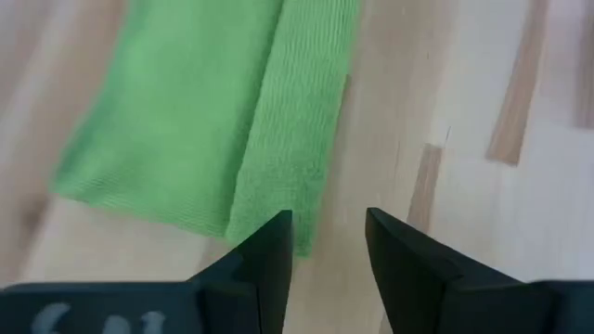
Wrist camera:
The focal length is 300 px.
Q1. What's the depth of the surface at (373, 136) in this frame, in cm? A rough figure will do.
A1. 15 centimetres, roughly.

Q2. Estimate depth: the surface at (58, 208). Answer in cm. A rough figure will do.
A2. Roughly 16 centimetres from the viewpoint.

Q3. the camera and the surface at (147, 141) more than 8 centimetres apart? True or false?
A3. true

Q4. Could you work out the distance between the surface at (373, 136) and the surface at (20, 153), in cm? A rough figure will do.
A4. Just about 19 centimetres.

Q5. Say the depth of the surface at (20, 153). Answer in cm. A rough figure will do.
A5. Its depth is about 16 centimetres.

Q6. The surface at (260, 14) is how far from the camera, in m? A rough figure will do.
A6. Roughly 0.16 metres.

